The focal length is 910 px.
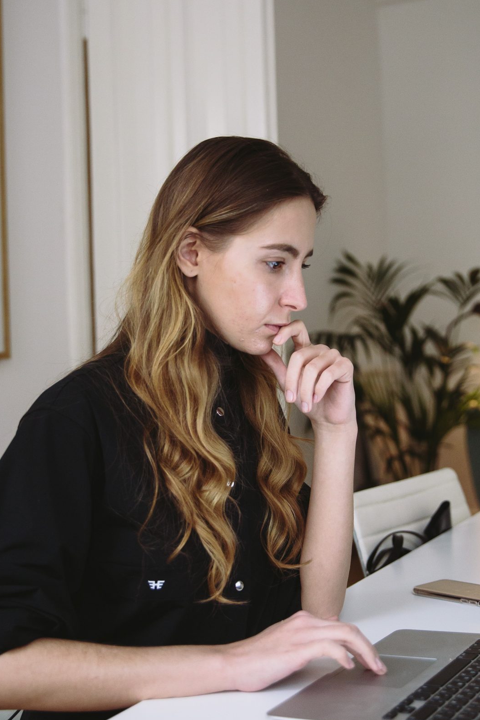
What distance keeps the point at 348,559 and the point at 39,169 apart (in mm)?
2016

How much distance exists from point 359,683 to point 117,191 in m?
2.41

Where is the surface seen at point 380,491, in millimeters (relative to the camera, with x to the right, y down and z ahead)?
(312, 291, 2021)

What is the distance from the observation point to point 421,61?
20.4ft

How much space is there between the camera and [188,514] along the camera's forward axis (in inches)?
49.1

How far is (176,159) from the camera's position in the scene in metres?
3.09

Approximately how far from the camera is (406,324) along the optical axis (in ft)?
17.7

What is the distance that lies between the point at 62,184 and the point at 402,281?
362 cm

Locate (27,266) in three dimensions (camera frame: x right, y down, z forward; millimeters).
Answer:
(-685, -304, 2977)

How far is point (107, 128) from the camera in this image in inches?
122

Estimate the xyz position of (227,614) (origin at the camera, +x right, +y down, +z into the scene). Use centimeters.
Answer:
(-2, 37, 132)

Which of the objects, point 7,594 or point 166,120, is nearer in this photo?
point 7,594

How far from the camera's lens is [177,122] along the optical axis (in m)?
3.10

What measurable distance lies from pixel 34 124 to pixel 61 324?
667 mm

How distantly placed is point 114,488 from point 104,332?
74.3 inches

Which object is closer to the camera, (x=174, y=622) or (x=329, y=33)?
(x=174, y=622)

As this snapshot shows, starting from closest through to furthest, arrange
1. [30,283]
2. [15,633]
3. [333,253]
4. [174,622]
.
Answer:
[15,633] < [174,622] < [30,283] < [333,253]

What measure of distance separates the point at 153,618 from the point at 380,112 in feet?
18.4

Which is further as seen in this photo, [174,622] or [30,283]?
[30,283]

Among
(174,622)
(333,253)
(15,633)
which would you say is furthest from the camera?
(333,253)

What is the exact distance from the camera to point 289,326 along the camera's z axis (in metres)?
1.47

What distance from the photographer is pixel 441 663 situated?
1.02 m

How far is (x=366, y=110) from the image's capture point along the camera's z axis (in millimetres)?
6058
